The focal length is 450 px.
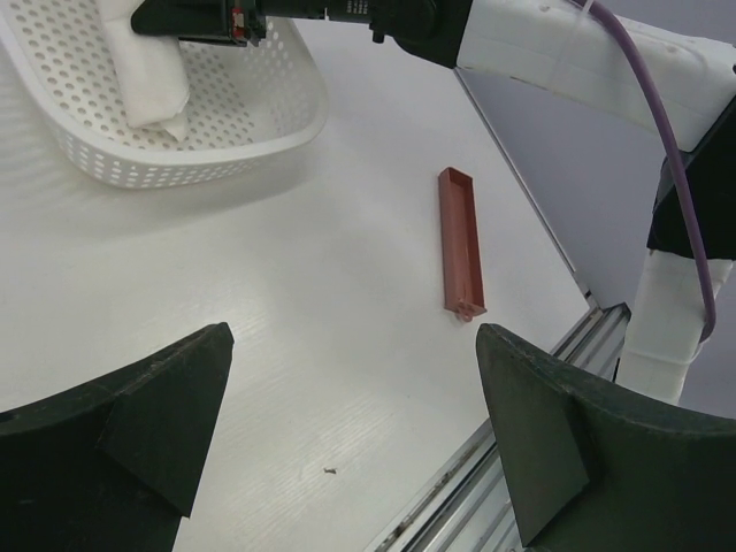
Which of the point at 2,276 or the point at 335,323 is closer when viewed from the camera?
the point at 2,276

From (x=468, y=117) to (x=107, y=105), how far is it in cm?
51.9

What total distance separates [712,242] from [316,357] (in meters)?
0.323

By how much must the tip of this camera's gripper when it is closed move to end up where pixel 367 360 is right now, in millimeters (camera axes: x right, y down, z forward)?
(2, 61, 299)

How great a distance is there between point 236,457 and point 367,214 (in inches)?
11.46

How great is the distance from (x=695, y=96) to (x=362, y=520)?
0.401 metres

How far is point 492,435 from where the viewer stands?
508 mm

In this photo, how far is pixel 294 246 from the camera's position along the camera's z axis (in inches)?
17.60

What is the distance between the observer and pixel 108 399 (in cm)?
8.4

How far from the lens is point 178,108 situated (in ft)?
1.246

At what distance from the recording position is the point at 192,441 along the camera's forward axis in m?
0.118

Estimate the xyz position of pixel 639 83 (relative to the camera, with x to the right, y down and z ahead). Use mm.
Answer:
(173, -128, 287)

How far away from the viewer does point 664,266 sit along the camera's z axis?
34.6 centimetres

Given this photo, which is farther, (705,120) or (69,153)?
(69,153)

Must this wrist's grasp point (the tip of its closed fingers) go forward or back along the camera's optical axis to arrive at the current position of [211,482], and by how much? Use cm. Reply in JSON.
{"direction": "forward", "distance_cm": 18.3}

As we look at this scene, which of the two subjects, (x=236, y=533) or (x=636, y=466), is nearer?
(x=636, y=466)

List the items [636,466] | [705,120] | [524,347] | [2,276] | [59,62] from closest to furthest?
[636,466], [524,347], [705,120], [2,276], [59,62]

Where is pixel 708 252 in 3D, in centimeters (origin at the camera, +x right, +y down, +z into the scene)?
(23.9, -2.1, 31.5)

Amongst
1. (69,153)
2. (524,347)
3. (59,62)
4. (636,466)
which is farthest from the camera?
(59,62)

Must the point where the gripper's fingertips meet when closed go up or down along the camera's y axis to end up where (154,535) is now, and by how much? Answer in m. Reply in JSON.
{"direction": "down", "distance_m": 0.039}

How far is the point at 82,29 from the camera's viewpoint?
39.3 cm

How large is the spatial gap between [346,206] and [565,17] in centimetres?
27.7

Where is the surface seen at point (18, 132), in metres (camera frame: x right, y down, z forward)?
(-0.270, -0.115, 0.341)

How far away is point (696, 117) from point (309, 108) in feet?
1.005

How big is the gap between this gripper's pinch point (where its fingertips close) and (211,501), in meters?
0.256

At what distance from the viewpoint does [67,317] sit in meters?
0.317

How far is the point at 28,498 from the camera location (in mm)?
63
